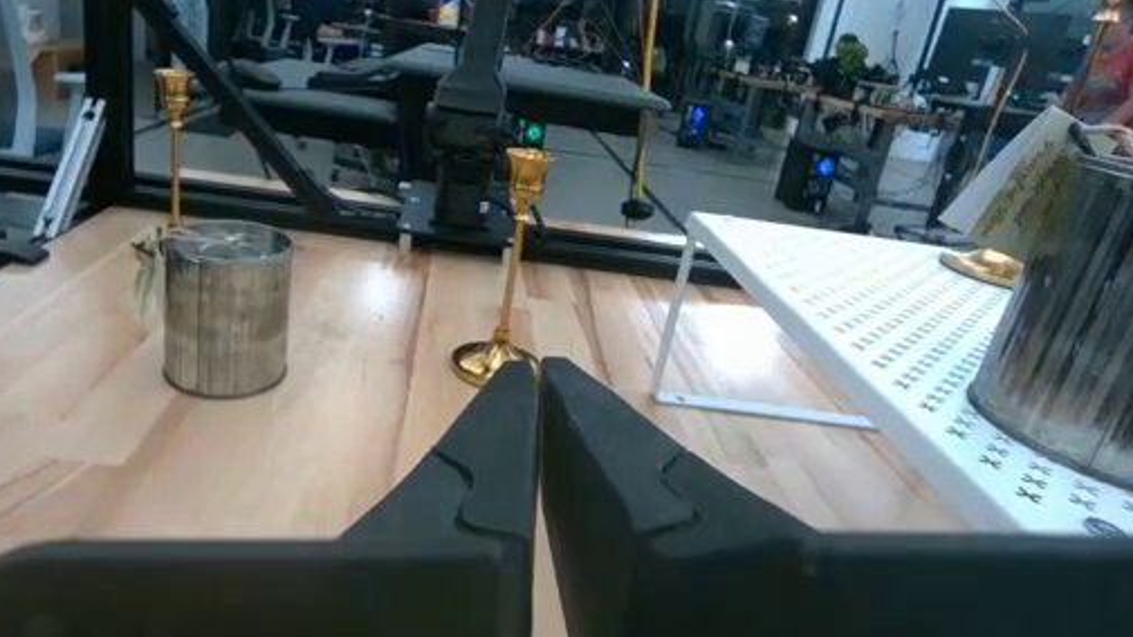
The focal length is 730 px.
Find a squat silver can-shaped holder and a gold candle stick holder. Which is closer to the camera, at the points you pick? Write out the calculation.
Squat silver can-shaped holder: pixel (229, 256), depth ~ 42.6 cm
Gold candle stick holder: pixel (479, 357), depth ~ 53.1 cm
Comparison: 42.6 < 53.1
Closer to the camera: squat silver can-shaped holder
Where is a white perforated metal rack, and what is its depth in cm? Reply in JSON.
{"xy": [887, 317], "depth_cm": 34.0}
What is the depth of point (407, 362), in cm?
52.1
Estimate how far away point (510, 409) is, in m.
0.085
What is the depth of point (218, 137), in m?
0.856
